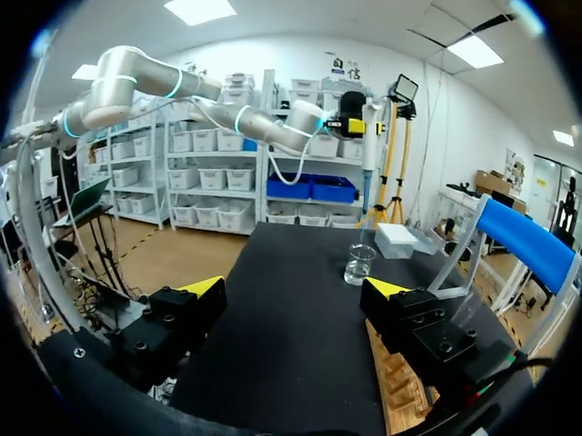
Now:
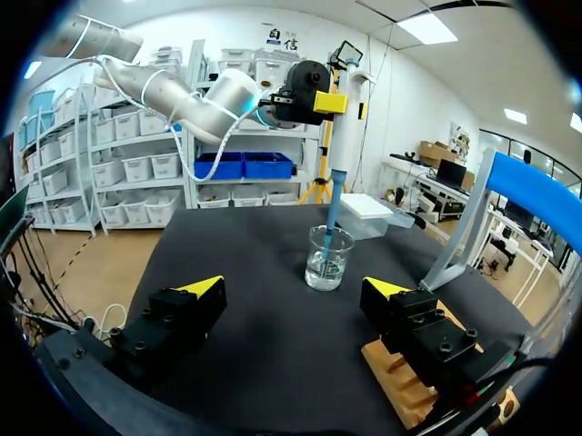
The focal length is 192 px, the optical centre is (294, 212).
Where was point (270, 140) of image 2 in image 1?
[336, 166]
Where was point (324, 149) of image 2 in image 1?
[384, 178]
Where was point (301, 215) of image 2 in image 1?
[352, 237]
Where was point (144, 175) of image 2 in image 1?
[218, 185]
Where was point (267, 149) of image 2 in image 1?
[334, 173]
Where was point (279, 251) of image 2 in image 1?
[331, 258]
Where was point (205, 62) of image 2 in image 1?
[277, 89]
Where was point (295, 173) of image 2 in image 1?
[357, 198]
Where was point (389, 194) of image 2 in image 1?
[442, 224]
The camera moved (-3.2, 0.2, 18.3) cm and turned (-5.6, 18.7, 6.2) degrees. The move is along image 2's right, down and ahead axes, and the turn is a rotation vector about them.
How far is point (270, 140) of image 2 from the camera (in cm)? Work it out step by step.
Match in image 1: (336, 166)
Lens distortion: small
Without the rotation = (336, 166) rotated by (5.6, -18.7, -6.2) degrees = (267, 145)
Shift in y = 145 - 140 = 5 px, too small to triangulate
Estimated depth ~ 203.4 cm
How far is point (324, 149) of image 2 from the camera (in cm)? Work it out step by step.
Match in image 1: (384, 178)
Lens distortion: too large to triangulate
Estimated depth ~ 156.8 cm
